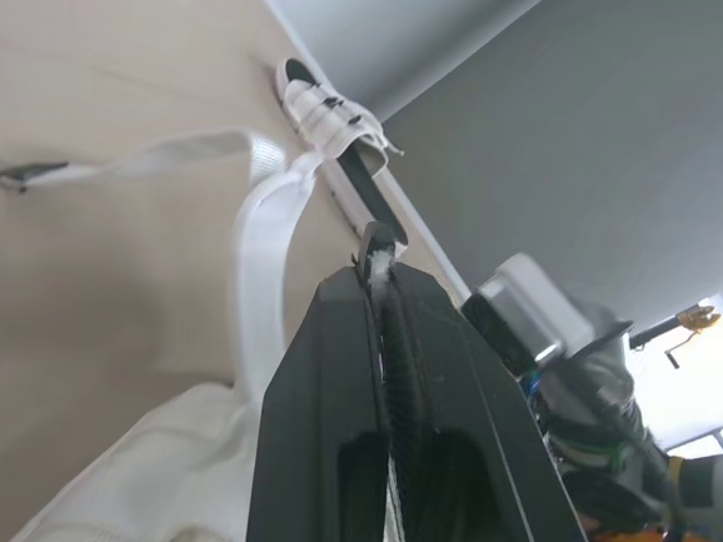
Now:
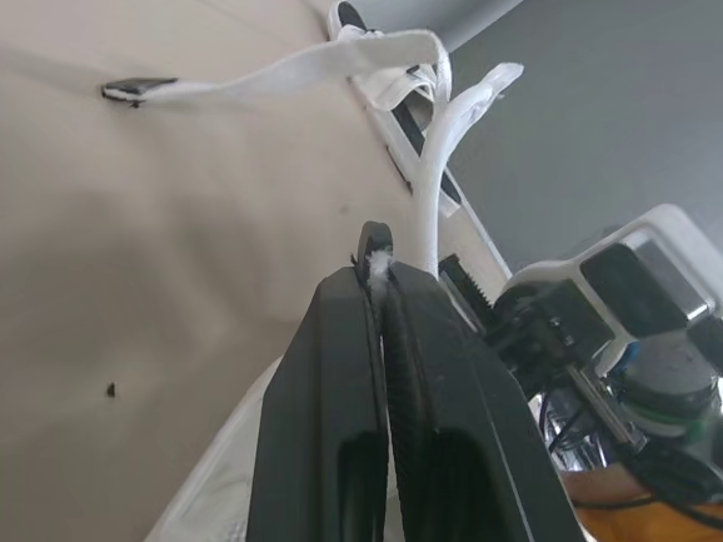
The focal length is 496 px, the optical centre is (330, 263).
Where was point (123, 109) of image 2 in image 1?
[13, 194]
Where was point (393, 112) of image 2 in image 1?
[338, 160]
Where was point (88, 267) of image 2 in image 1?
out of view
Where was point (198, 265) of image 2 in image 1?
[80, 331]
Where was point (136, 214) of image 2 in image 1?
[18, 288]
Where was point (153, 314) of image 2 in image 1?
[21, 381]
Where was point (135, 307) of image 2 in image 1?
[2, 375]
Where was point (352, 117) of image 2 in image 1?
hidden
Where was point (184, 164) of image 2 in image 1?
[80, 236]
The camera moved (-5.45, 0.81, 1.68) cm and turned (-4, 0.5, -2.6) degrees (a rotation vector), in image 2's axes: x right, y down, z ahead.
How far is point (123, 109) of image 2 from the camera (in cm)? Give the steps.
Match in image 1: (13, 194)
Lens distortion: small
Corrected for the turn = (13, 194) rotated by (4, -0.5, 2.6) degrees = (7, 143)
Shift in x = 7 - 123 = -116 px
Pixels from centre = 7 - 330 = -323 px
Depth = (focal length · move right - pixels from centre · move ahead) / shift = (496 · (-5.45) - (-323) · 1.68) / (-116) = (-2703.2 - (-542.64)) / (-116) = -2160.56 / (-116) = 18.6 cm
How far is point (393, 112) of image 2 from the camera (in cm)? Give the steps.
Match in image 1: (338, 160)
Lens distortion: small
Corrected for the turn = (338, 160) rotated by (4, -0.5, 2.6) degrees = (339, 124)
Shift in x = 339 - 393 = -54 px
Pixels from centre = 339 - 330 = 9 px
Depth = (focal length · move right - pixels from centre · move ahead) / shift = (496 · (-5.45) - 9 · 1.68) / (-54) = (-2703.2 - 15.12) / (-54) = -2718.32 / (-54) = 50.3 cm
